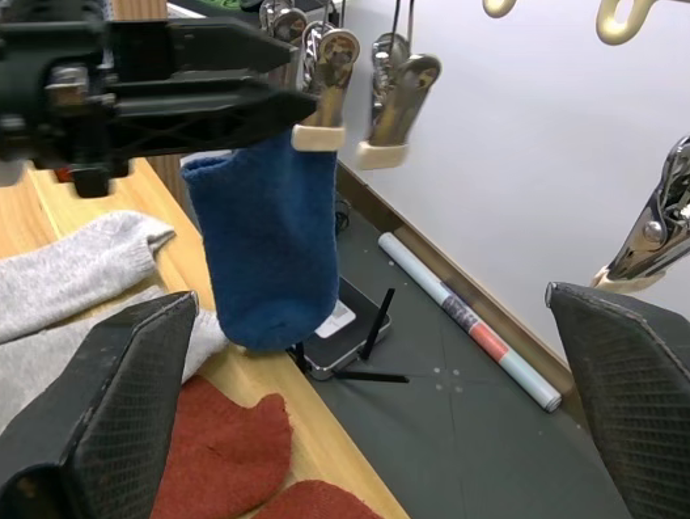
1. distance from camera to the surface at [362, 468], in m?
0.290 m
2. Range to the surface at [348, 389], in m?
1.052 m
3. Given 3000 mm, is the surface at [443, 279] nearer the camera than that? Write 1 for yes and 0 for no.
1
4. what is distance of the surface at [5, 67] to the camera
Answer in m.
0.155 m
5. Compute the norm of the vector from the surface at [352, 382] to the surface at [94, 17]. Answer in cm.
97.7 cm
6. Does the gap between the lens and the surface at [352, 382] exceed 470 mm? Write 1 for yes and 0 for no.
1
